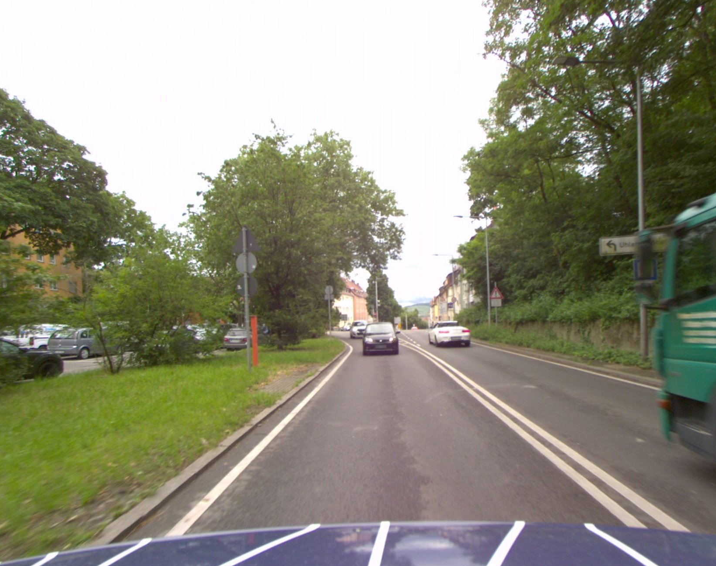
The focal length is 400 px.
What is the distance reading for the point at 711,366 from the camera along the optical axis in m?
8.18

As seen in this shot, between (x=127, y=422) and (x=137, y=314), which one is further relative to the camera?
(x=137, y=314)

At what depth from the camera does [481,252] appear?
29021mm

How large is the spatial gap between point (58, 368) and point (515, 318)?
20.2 meters

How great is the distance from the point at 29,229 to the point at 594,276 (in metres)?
38.9

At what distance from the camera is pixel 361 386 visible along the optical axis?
9883 millimetres

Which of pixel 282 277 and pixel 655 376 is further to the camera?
pixel 282 277

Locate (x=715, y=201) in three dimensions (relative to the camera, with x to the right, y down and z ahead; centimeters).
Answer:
(953, -216, 1013)

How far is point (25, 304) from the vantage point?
1006cm

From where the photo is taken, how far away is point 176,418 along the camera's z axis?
6.68m

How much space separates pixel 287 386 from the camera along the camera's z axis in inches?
399

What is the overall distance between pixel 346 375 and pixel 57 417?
699cm

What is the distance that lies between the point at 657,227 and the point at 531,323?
8282 millimetres

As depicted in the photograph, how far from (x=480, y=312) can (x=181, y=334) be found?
2471cm

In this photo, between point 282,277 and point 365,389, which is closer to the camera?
point 365,389

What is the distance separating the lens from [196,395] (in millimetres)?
8117

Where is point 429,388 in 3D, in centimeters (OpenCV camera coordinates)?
(170, 246, 892)

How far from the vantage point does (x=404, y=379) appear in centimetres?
1039

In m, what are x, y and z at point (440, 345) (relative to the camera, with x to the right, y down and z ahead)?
(4.33, 3.23, 20.00)

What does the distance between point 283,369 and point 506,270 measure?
20832 millimetres

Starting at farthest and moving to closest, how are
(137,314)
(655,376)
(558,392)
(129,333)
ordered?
(137,314), (129,333), (655,376), (558,392)

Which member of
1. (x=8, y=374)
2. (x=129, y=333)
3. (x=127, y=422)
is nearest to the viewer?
(x=127, y=422)

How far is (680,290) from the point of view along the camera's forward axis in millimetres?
11277
